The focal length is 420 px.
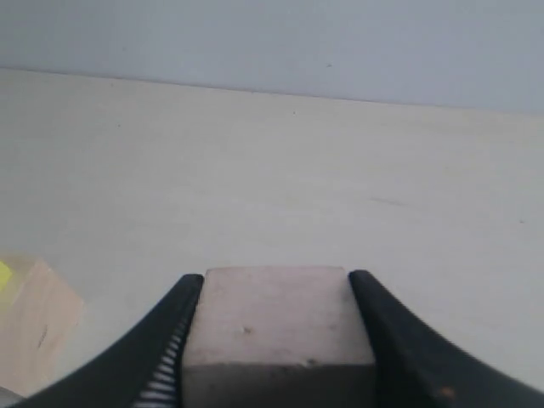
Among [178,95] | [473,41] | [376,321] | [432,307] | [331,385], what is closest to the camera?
[331,385]

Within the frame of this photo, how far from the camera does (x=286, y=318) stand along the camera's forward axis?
0.090m

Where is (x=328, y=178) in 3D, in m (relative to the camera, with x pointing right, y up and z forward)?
(0.060, 0.010, 0.435)

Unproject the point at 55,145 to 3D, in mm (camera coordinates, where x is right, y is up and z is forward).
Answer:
(-251, 49, 492)

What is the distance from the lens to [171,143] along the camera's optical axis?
1.582 feet

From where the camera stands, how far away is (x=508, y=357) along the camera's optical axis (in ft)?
1.038

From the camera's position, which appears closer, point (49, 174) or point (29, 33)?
point (49, 174)

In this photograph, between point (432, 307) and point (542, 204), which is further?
point (542, 204)

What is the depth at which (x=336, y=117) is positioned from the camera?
487 millimetres

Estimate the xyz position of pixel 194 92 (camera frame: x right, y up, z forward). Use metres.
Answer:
(-0.097, 0.122, 0.534)

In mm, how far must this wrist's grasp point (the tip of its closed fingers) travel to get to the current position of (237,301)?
26

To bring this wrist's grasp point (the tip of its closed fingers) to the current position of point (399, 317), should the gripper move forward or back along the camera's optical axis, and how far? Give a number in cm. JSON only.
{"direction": "back", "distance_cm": 3.5}

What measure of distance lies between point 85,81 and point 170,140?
0.176 metres

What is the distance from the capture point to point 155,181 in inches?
17.63

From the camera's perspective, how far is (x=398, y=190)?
0.418 meters

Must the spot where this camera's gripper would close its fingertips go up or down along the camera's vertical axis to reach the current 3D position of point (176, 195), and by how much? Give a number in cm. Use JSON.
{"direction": "up", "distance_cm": 2.6}

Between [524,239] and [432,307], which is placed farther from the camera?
[524,239]

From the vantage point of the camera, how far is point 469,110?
0.478 meters

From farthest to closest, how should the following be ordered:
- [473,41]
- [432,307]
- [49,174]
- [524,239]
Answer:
[49,174] > [473,41] > [524,239] > [432,307]

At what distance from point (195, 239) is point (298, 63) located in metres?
0.230

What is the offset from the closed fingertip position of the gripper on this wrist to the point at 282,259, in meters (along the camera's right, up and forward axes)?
(0.009, -0.031, 0.260)

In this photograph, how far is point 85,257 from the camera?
1.285ft

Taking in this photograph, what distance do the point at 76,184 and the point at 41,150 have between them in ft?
0.259

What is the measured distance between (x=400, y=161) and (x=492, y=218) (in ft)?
0.333

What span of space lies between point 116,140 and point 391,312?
1.503 ft

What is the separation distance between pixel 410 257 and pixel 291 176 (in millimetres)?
142

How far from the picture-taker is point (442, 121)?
1.542ft
